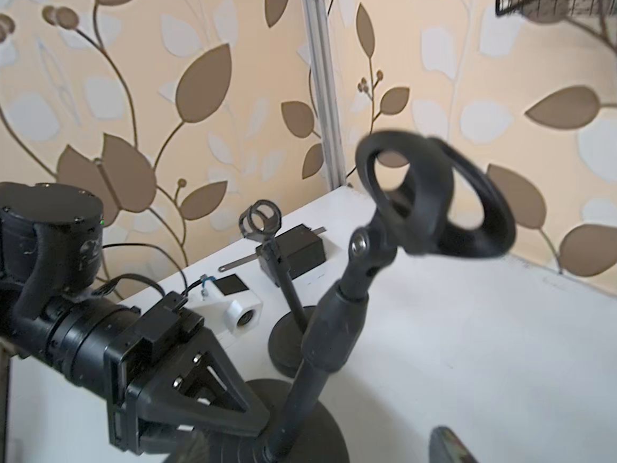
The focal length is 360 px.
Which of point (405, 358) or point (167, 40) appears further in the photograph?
point (167, 40)

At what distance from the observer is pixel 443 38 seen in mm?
545

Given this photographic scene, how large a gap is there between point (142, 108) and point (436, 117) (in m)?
0.507

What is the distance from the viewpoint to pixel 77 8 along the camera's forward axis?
0.546 meters

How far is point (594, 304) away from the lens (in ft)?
1.496

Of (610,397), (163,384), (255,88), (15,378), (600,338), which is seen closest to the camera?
(163,384)

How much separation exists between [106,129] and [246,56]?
0.286 m

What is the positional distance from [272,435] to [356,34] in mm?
661

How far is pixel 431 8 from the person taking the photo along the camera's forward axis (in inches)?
21.47

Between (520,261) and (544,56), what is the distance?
10.49 inches

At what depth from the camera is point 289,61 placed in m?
0.757

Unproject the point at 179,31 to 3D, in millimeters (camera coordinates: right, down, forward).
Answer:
(-220, -318, 630)

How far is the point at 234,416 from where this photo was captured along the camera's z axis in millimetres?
237

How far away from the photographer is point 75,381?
252 millimetres

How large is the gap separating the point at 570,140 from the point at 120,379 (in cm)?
54.5

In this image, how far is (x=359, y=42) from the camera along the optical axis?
68.6 centimetres

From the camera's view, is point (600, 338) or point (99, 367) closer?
point (99, 367)

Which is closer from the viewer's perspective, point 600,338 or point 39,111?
point 600,338

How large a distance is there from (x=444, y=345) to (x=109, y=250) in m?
0.602

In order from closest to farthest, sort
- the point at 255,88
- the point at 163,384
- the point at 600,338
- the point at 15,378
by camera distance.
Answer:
1. the point at 163,384
2. the point at 600,338
3. the point at 15,378
4. the point at 255,88

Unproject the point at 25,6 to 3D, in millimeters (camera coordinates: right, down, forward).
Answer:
(-394, -290, 515)

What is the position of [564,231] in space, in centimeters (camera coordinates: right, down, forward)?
(36.2, 0.1, 50.1)

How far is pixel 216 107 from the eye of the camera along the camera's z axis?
70.5 centimetres
